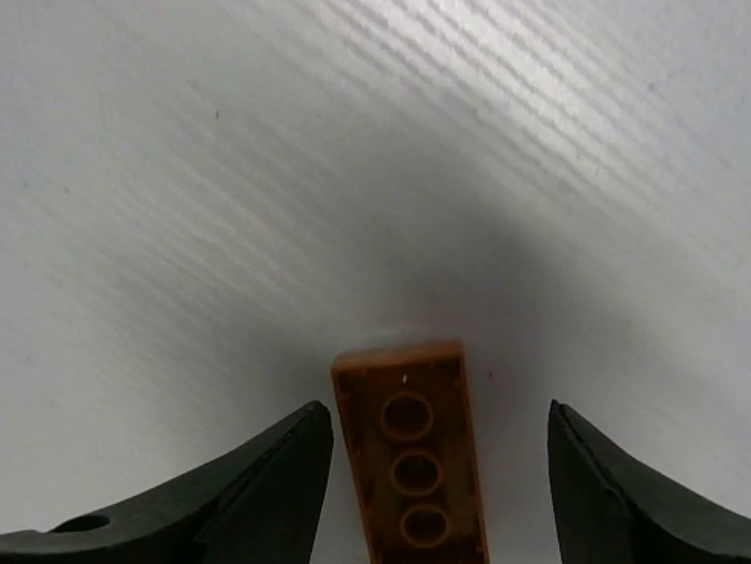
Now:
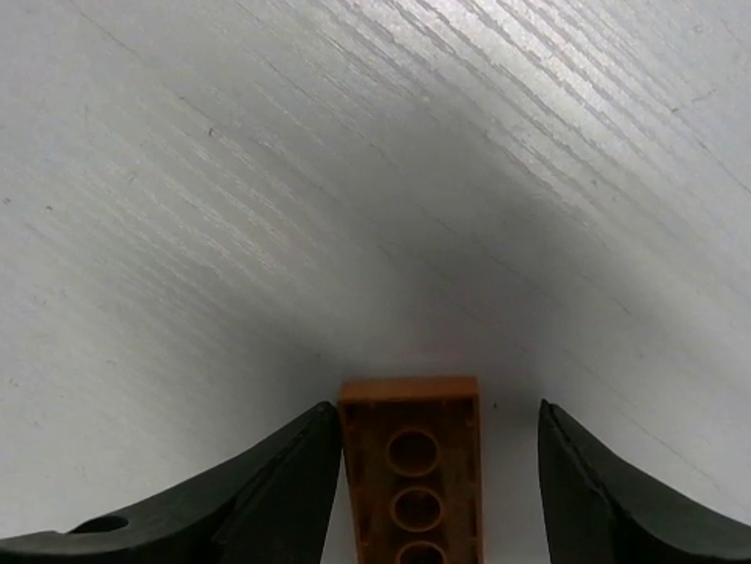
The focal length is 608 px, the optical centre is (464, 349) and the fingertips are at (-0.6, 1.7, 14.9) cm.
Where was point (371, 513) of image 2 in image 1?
[373, 479]
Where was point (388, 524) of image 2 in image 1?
[390, 490]
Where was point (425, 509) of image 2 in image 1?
[424, 472]
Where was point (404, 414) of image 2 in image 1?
[396, 379]
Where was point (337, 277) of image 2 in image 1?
[337, 252]
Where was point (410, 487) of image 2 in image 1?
[407, 451]
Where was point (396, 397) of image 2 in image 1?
[387, 363]
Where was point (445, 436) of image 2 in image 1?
[437, 399]
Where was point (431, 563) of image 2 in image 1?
[435, 526]
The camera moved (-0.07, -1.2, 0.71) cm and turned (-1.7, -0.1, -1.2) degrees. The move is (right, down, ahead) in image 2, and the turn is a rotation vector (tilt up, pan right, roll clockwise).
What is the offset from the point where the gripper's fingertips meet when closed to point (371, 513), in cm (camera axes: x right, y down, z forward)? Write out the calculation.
Match in image 1: (373, 479)
Lens distortion: small
Corrected for the turn = (373, 479) rotated by (1.7, 0.1, 1.2) degrees = (372, 458)
Parallax in y = 458 - 513 = -55 px
Pixels from centre = 458 - 349 = 109 px
Depth = (focal length * move down - pixels from centre * move ahead) / parallax = (608 * (-1.2) - 109 * 0.71) / (-55) = (-729.6 - 77.39) / (-55) = -806.99 / (-55) = 14.7 cm
Right of the camera = (x - centre x) * depth / focal length = (371 - 464) * 14.7 / 608 = -2.2 cm
Down from the camera = (y - centre y) * depth / focal length = (513 - 349) * 14.7 / 608 = 4.0 cm
From the fingertips = (right, down, depth) - fingertips = (-2.2, 4.0, 14.7) - (-0.6, 1.7, 14.9) = (-1.6, 2.3, -0.2) cm
Would the fingertips close on that exact spot? maybe
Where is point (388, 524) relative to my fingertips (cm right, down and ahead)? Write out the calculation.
Match in image 1: (390, 490)
Lens distortion: small
Corrected for the turn = (390, 490) rotated by (1.7, 0.1, 1.2) degrees = (389, 470)
Parallax in y = 470 - 524 = -54 px
Pixels from centre = 470 - 349 = 121 px
Depth = (focal length * move down - pixels from centre * move ahead) / parallax = (608 * (-1.2) - 121 * 0.71) / (-54) = (-729.6 - 85.91) / (-54) = -815.51 / (-54) = 15.1 cm
Right of the camera = (x - centre x) * depth / focal length = (388 - 464) * 15.1 / 608 = -1.9 cm
Down from the camera = (y - centre y) * depth / focal length = (524 - 349) * 15.1 / 608 = 4.3 cm
From the fingertips = (right, down, depth) - fingertips = (-1.9, 4.3, 15.1) - (-0.6, 1.7, 14.9) = (-1.3, 2.6, 0.2) cm
Would the fingertips close on that exact spot? no
